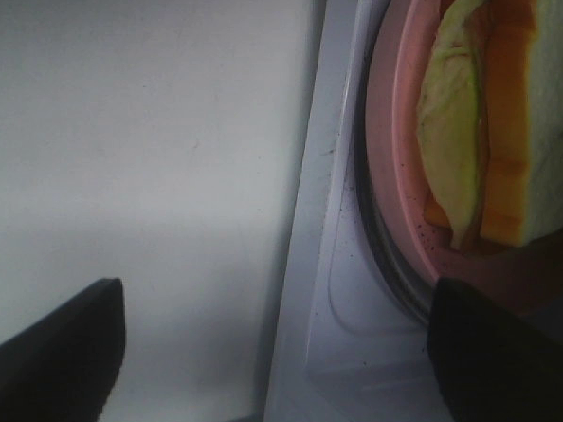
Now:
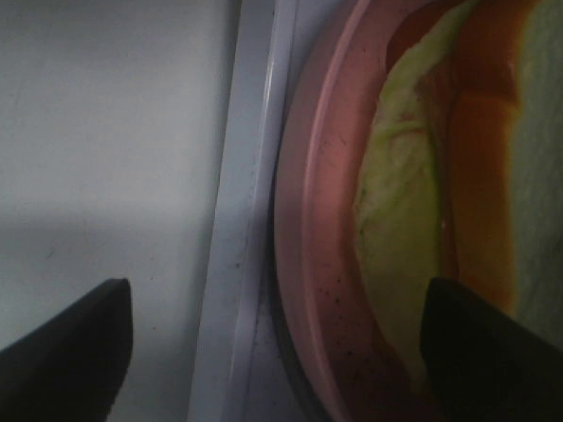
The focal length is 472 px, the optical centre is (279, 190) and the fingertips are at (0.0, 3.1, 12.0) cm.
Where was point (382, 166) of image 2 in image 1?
[438, 78]
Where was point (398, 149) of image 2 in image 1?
[450, 67]
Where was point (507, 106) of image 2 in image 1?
[528, 32]
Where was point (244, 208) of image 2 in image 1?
[336, 112]
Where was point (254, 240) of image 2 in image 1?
[343, 133]
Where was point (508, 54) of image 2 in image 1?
out of view
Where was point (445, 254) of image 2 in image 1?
[482, 143]
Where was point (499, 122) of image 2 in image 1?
[522, 43]
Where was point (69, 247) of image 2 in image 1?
[208, 141]
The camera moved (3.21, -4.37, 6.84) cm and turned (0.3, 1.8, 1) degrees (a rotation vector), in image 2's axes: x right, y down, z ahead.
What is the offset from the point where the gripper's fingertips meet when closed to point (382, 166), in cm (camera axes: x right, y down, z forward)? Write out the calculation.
Same point in image 1: (438, 78)
Lens distortion: small
Without the rotation = (438, 78) rotated by (-0.3, -1.8, -1) degrees = (420, 79)
Disparity in y = 79 - 166 = -87 px
Pixels from centre = 79 - 190 = -111 px
Depth = (focal length × move down - pixels from centre × move ahead) / disparity = (472 × (-4.37) - (-111) × 6.84) / (-87) = (-2062.64 - (-759.24)) / (-87) = -1303.4 / (-87) = 15.0 cm
Right of the camera = (x - centre x) × depth / focal length = (382 - 279) × 15.0 / 472 = 3.3 cm
Down from the camera = (y - centre y) × depth / focal length = (166 - 190) × 15.0 / 472 = -0.8 cm
From the fingertips = (right, down, depth) - fingertips = (3.3, -0.8, 15.0) - (0.0, 3.1, 12.0) = (3.3, -3.9, 3.0) cm
Would closing now pinch that exact spot? no
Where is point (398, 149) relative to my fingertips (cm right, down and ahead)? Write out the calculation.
Same point in image 1: (450, 67)
Lens distortion: small
Without the rotation = (450, 67) rotated by (-0.3, -1.8, -1) degrees = (431, 68)
Disparity in y = 68 - 149 = -81 px
Pixels from centre = 68 - 190 = -122 px
Depth = (focal length × move down - pixels from centre × move ahead) / disparity = (472 × (-4.37) - (-122) × 6.84) / (-81) = (-2062.64 - (-834.48)) / (-81) = -1228.16 / (-81) = 15.2 cm
Right of the camera = (x - centre x) × depth / focal length = (398 - 279) × 15.2 / 472 = 3.8 cm
Down from the camera = (y - centre y) × depth / focal length = (149 - 190) × 15.2 / 472 = -1.3 cm
From the fingertips = (right, down, depth) - fingertips = (3.8, -1.3, 15.2) - (0.0, 3.1, 12.0) = (3.8, -4.4, 3.2) cm
Would closing now pinch that exact spot? no
